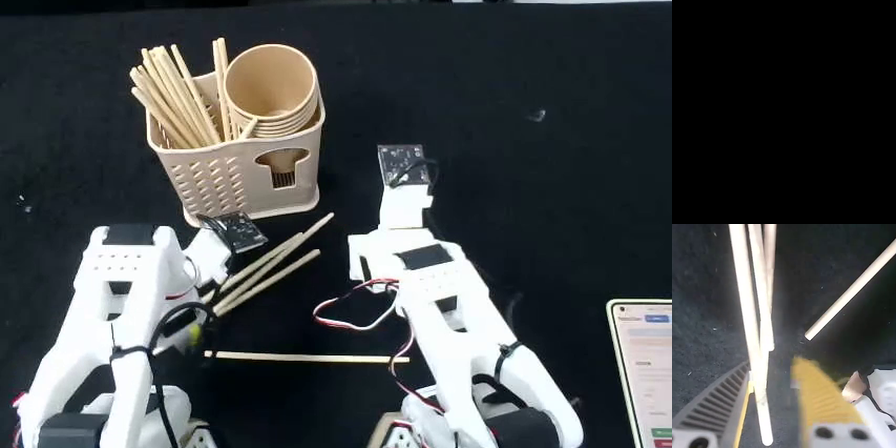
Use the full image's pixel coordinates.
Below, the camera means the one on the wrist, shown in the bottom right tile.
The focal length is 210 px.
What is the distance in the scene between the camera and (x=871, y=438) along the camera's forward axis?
0.075m

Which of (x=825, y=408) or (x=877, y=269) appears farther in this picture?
(x=877, y=269)

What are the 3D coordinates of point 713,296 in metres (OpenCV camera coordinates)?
(-0.041, -0.023, 0.124)

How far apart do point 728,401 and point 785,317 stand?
0.210ft

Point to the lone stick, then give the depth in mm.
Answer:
(862, 275), 128 mm

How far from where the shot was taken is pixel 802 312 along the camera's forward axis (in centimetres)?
13.6

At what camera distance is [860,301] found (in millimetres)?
137

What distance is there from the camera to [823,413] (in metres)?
0.087

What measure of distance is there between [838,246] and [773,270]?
3.8 centimetres

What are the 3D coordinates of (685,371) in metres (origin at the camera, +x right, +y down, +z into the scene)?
(-0.069, 0.025, 0.147)

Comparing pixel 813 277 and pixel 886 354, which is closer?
pixel 813 277

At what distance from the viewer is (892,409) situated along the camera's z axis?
0.163 m

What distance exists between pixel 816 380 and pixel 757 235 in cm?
7.8

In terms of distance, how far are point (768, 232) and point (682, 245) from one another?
1.77 inches

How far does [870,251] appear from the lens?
0.400ft

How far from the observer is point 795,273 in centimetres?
12.3

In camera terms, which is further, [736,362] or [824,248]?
[736,362]

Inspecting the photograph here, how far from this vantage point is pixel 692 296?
4.80 inches
